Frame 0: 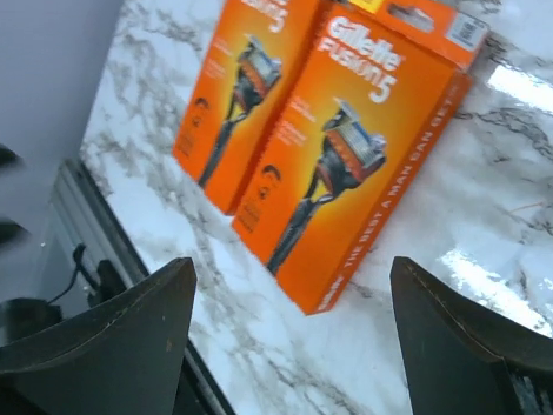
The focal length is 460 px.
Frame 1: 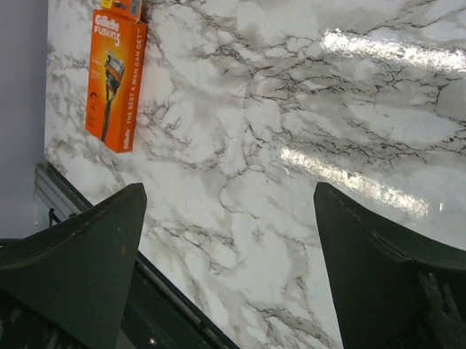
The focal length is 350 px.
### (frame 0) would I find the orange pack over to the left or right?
right

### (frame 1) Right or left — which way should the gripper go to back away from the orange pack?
right

